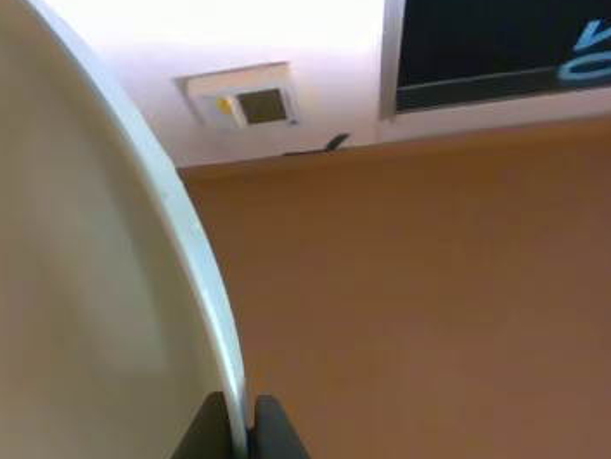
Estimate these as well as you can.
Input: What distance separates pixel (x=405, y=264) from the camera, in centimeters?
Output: About 67.6 centimeters
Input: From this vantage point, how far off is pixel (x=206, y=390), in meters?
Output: About 0.100 meters
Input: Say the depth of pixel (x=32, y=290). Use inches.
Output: About 4.1 inches
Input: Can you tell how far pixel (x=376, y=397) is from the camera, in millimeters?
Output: About 633 millimeters
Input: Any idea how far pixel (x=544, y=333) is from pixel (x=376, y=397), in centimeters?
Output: About 18.8 centimeters
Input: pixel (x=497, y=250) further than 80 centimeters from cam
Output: Nope
